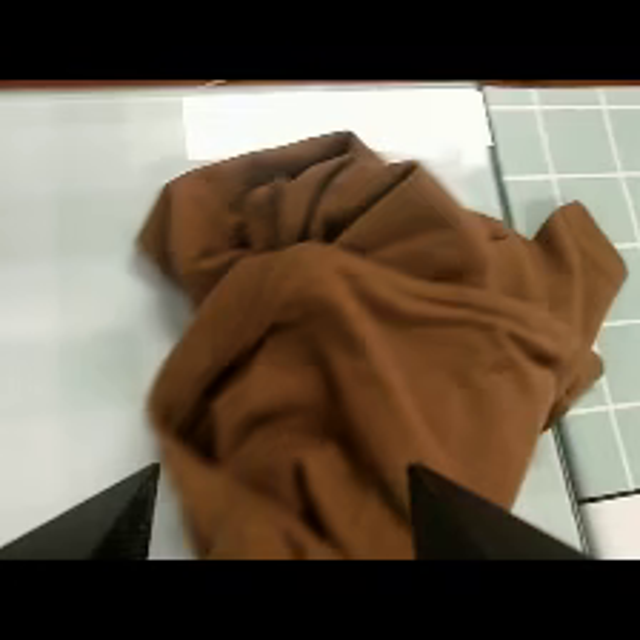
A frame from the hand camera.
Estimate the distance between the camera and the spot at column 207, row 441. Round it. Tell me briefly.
Around 33 centimetres.

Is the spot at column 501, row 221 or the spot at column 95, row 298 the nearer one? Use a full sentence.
The spot at column 95, row 298 is closer to the camera.

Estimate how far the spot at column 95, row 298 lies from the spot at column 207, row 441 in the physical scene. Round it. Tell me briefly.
Looks like 10 centimetres.

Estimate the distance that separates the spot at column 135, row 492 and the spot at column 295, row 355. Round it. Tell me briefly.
Somewhere around 17 centimetres.

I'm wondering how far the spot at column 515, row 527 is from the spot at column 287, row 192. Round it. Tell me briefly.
Somewhere around 26 centimetres.

